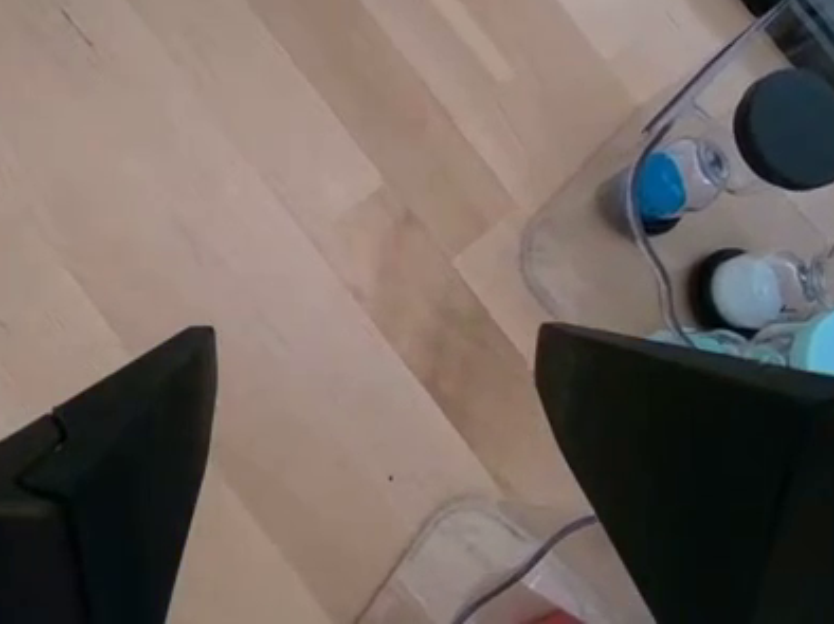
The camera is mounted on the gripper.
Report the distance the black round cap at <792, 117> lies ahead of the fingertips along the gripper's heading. It's 160 mm.
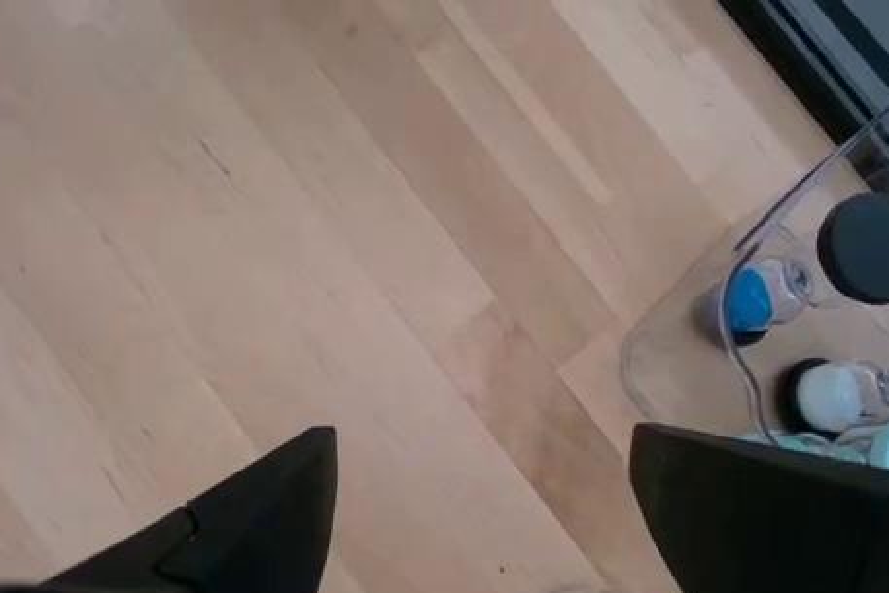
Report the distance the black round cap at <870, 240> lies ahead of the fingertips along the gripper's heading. It's 158 mm.
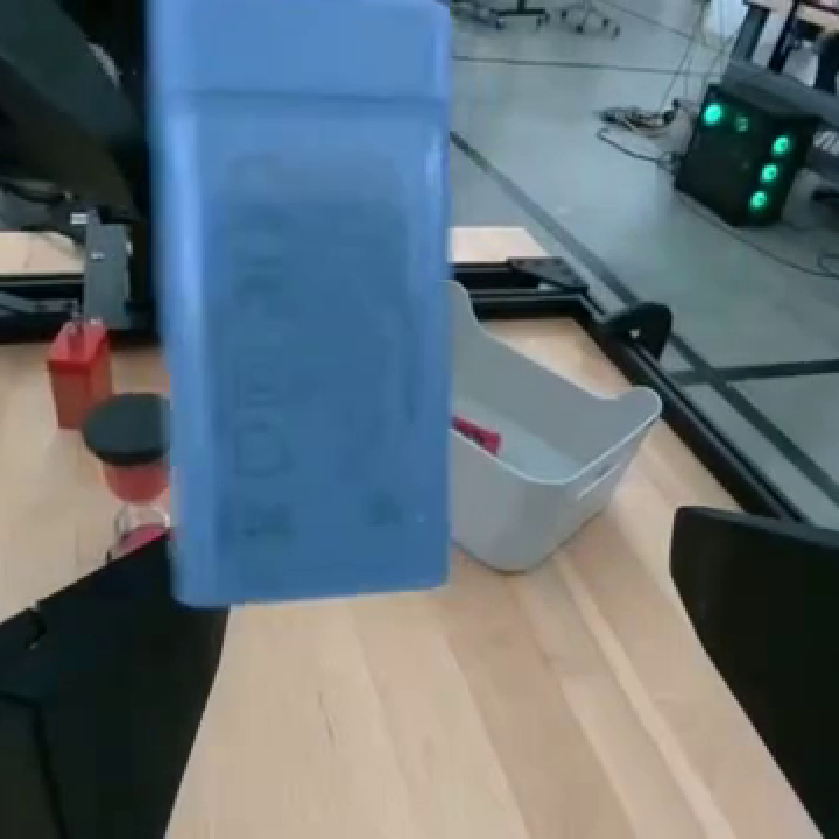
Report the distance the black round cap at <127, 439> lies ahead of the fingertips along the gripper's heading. It's 229 mm.
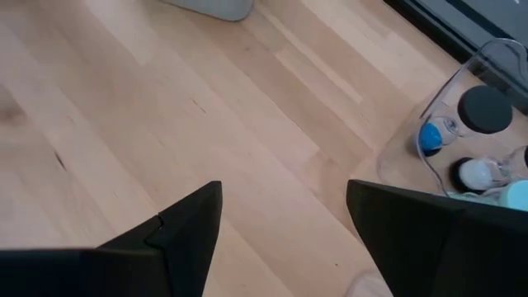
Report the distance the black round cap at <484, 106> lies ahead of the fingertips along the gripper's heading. It's 147 mm.
